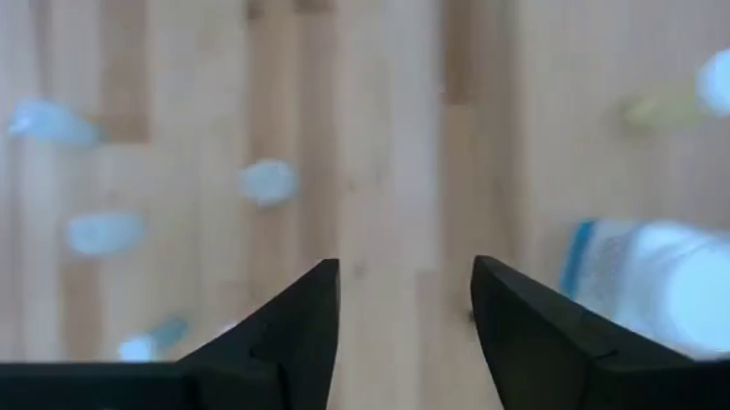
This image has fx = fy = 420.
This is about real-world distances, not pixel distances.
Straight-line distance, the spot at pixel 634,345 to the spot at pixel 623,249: 15.0 cm.
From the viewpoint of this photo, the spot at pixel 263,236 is 38.7 cm away.
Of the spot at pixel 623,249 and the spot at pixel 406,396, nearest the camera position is the spot at pixel 623,249.
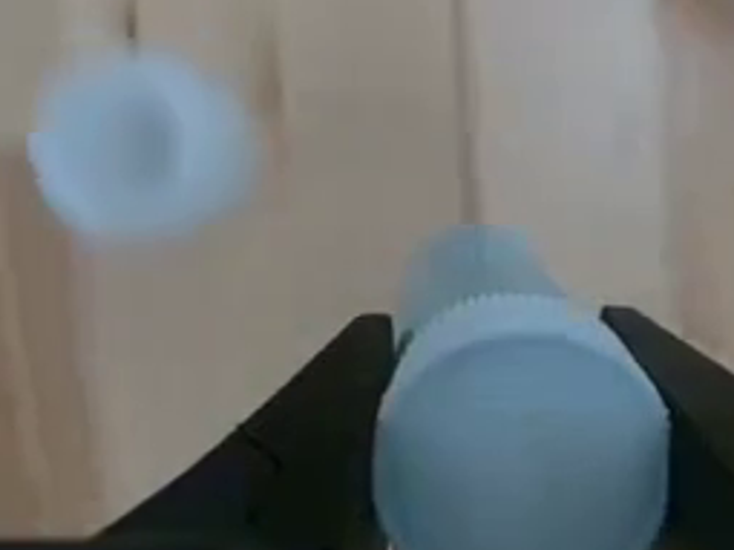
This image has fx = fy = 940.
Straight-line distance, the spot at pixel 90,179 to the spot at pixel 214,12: 7.2 cm.
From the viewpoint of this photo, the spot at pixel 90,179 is 15.9 cm away.
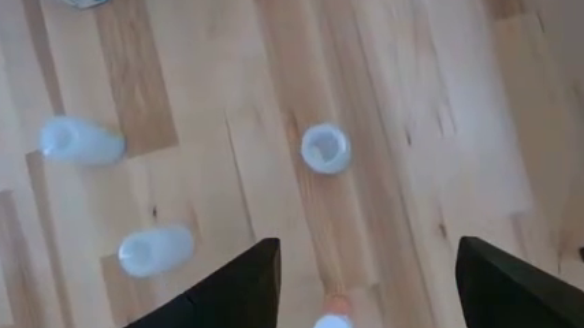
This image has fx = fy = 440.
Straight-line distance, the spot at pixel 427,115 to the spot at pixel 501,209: 9.3 cm.
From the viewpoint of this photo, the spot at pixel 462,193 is 33.7 cm away.
